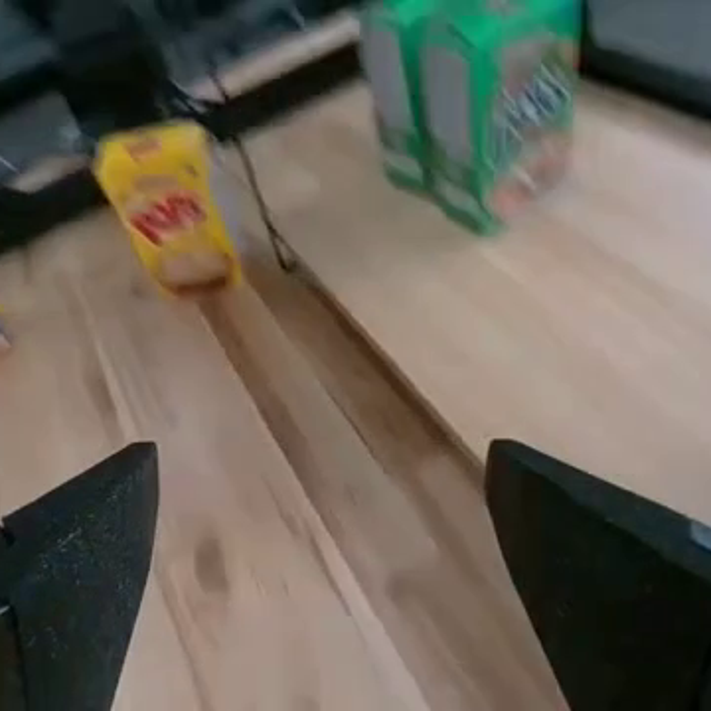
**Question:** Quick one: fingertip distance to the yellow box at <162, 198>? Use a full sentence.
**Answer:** Measured from the fingertips, the yellow box at <162, 198> is 389 mm away.

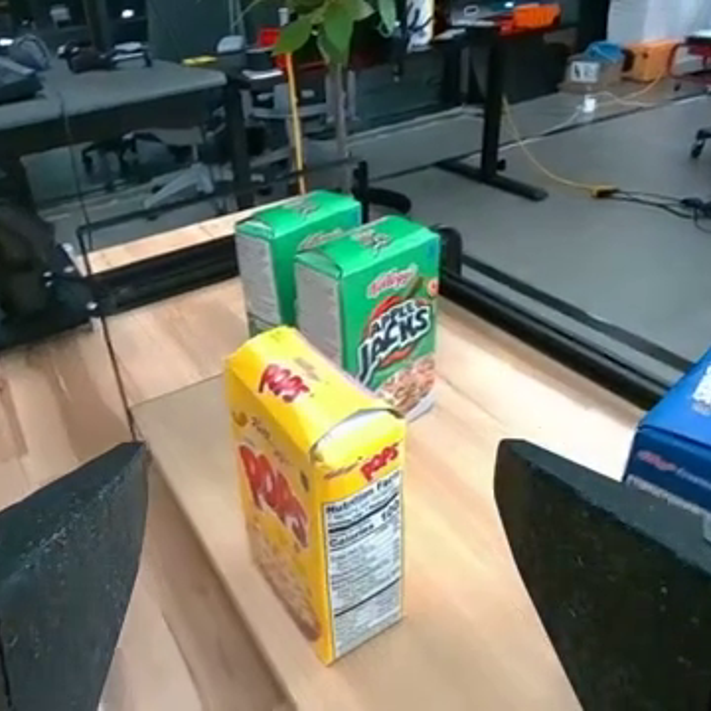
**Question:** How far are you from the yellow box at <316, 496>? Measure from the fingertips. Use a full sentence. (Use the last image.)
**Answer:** The straight-line distance between the gripper tips and the yellow box at <316, 496> is 116 mm.

